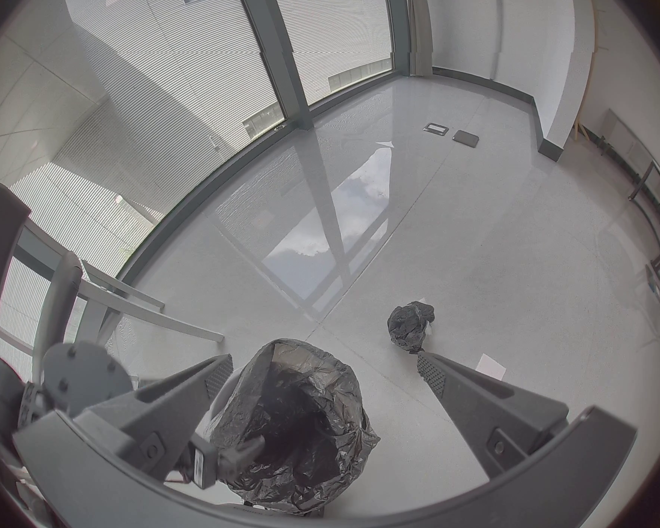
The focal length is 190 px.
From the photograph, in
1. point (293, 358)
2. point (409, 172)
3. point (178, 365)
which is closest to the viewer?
point (293, 358)

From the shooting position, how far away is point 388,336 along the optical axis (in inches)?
18.08

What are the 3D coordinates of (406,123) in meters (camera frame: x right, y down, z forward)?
(0.437, -0.782, 0.905)

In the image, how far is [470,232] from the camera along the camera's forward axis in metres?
0.542

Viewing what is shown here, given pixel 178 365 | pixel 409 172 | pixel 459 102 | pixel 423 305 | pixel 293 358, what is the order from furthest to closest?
pixel 459 102
pixel 409 172
pixel 178 365
pixel 423 305
pixel 293 358

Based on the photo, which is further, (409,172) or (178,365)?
(409,172)

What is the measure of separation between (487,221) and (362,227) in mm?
435

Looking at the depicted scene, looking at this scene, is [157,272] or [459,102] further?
[459,102]

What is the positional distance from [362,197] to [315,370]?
0.622 m

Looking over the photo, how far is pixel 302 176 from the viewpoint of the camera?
0.814m

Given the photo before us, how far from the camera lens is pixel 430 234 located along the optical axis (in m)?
0.567

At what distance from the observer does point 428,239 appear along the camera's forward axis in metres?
0.561

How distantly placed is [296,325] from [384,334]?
0.232 m

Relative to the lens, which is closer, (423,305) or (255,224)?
(423,305)

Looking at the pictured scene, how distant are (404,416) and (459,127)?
1327 millimetres

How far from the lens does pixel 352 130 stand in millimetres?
943

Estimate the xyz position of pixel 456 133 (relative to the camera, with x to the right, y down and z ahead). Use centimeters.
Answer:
(67.2, -67.9, 79.9)

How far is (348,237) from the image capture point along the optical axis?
0.618 m

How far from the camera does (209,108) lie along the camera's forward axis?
69.9 cm

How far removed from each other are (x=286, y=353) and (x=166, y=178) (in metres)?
1.063

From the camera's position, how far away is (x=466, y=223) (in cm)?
56.0

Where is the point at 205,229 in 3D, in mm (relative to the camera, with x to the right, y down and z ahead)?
(-564, -155, 780)

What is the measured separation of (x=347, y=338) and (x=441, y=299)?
269 millimetres
